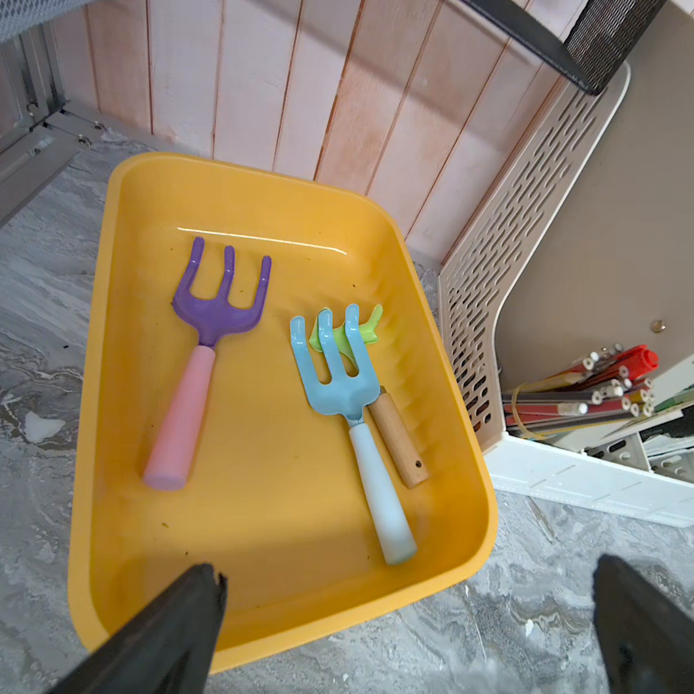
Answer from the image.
Gripper's trailing side when heading for the purple rake at (215, 307), camera view: left or right?
Answer: right
Someone behind the camera has a finger on the purple rake at (215, 307). Should I tell them to slide it left or right to reach the light blue rake at (340, 390)?
Answer: right
